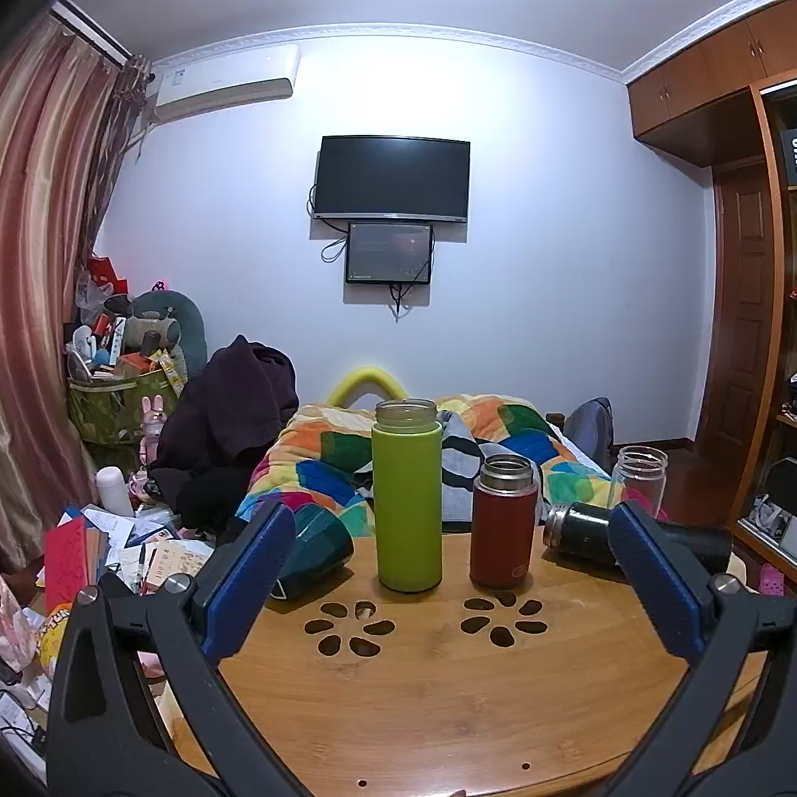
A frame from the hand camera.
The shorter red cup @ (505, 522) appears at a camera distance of 31.8 centimetres.
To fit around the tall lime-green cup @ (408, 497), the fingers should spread 5.9 centimetres.
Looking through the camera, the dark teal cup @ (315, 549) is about 30.7 centimetres away.
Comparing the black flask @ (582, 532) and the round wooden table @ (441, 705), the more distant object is the black flask.
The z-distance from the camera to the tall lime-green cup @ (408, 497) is 31.1 centimetres.
